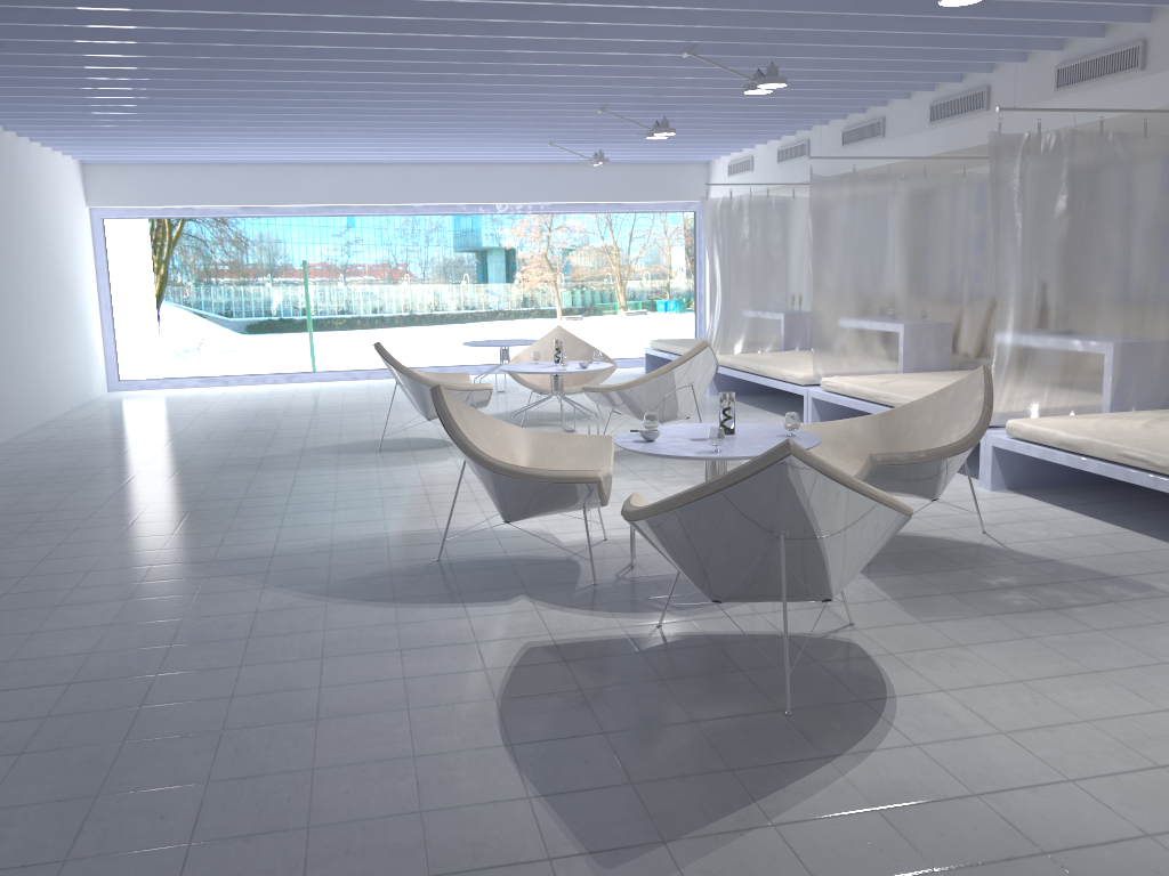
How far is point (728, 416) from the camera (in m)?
4.011
